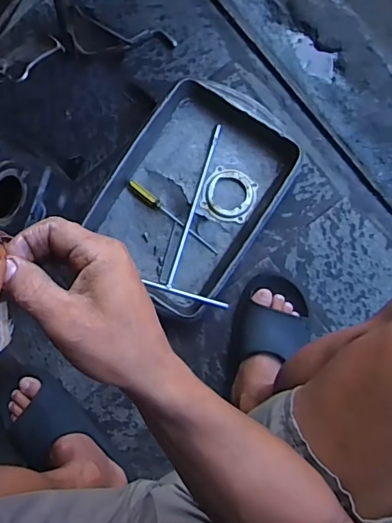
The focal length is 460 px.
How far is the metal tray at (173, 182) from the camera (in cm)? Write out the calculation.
Opposite edges: (273, 116), (153, 302)
Physical span ~ 36.9 cm
Span in pixels = sqrt((273 - 153)**2 + (302 - 116)**2) = 221 px
Distance = focal length * physical span / span in pixels = 460 * 36.9 / 221 = 76.8 cm
